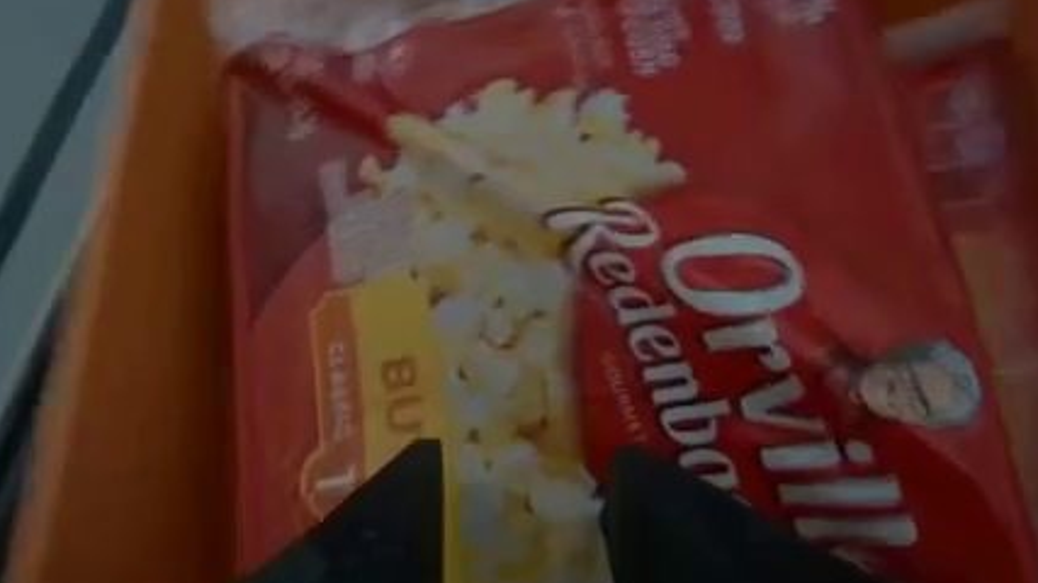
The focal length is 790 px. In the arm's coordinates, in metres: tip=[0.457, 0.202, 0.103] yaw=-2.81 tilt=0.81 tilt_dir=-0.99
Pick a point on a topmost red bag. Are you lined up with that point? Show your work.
Topmost red bag: pixel (655, 363)
Spot straight below the gripper: (538, 483)
Offset right in the image: about 0.018 m
Offset up in the image: about 0.015 m
Image right, in the arm's axes = (cos(yaw), sin(yaw)) = (cos(-2.81), sin(-2.81)) = (-0.946, -0.326)
Image up, in the arm's axes = (-sin(yaw), cos(yaw)) = (0.326, -0.946)
Move = offset right * image right + offset up * image up = 0.018 * (-0.946, -0.326) + 0.015 * (0.326, -0.946) = (-0.012, -0.020) m
New position = tip + move = (0.457, 0.202) + (-0.012, -0.020) = (0.445, 0.182) m
Length of the move = sqrt((-0.012)^2 + (-0.020)^2) = 0.023 m
Lined up (within 0.02 m)? 0.023 >= 0.02, so no
